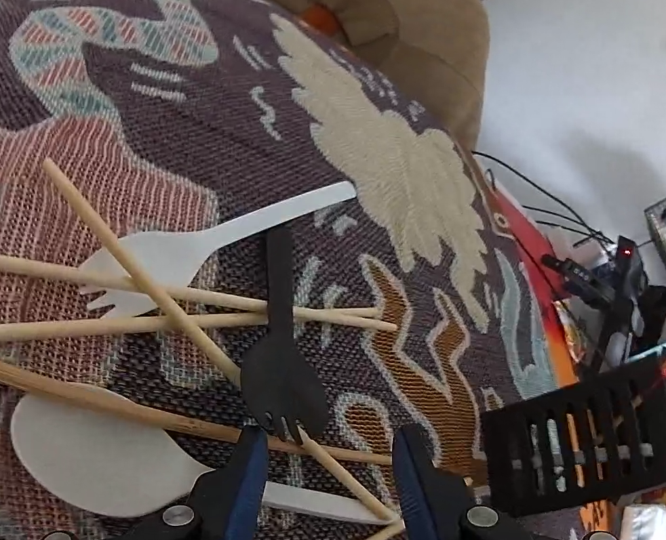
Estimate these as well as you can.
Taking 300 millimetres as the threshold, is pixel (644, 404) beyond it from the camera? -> no
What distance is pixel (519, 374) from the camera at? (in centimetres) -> 31.2 centimetres
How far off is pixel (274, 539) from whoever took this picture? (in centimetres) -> 12.0 centimetres
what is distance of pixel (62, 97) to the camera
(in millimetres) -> 142 millimetres
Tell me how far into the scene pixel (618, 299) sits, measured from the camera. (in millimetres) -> 448 millimetres
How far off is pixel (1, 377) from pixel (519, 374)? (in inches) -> 13.4 inches
